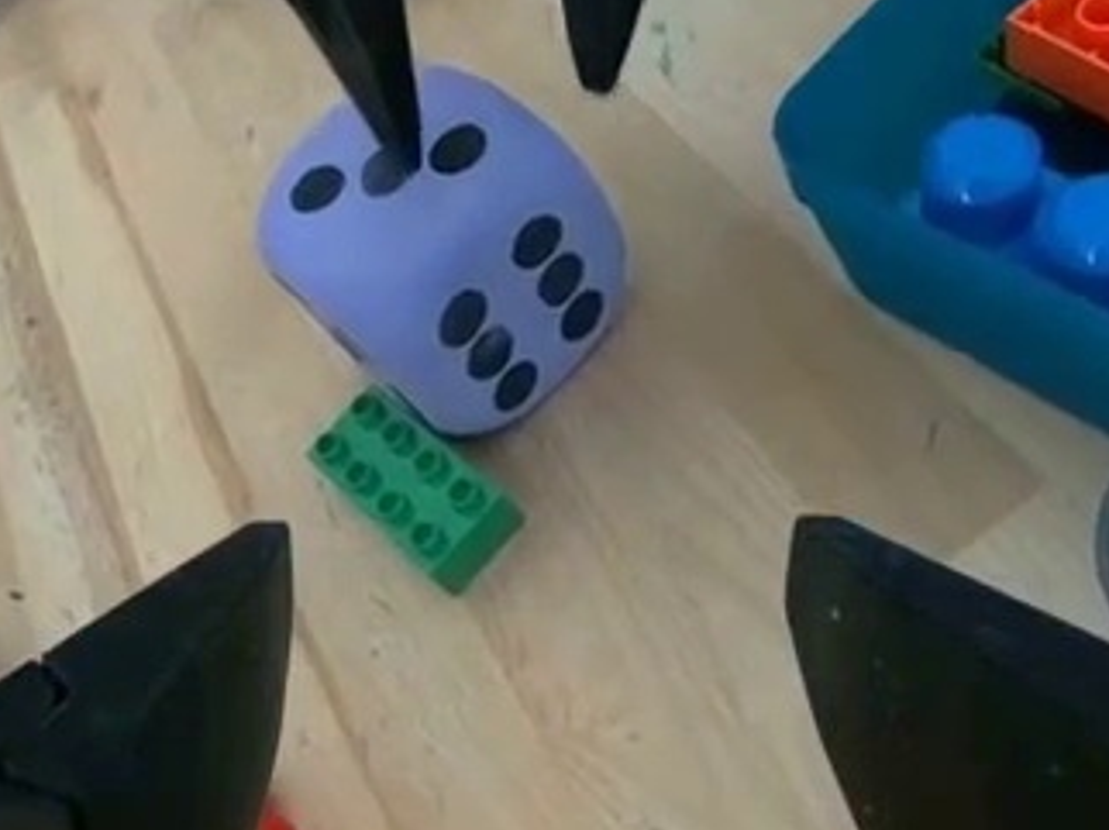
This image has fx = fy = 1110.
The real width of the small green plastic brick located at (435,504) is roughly 3.0 centimeters.
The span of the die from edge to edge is 10.3 centimeters.
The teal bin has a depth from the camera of 28.8 centimeters.
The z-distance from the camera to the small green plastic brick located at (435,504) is 31.9 centimeters.
